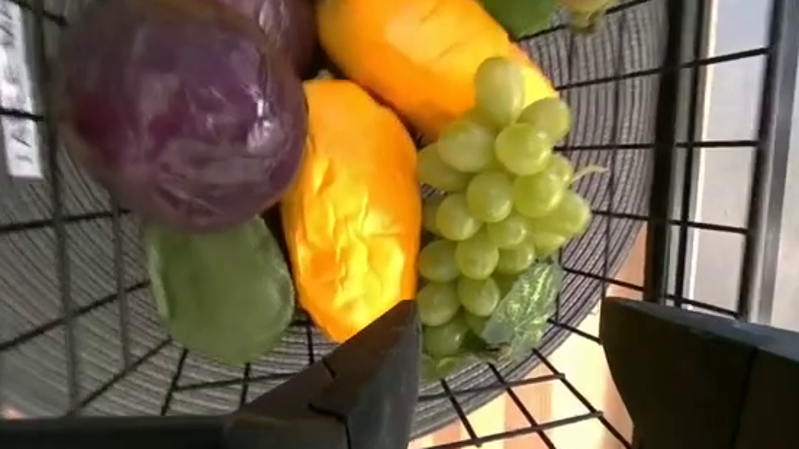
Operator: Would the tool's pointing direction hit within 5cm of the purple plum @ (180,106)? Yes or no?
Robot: No
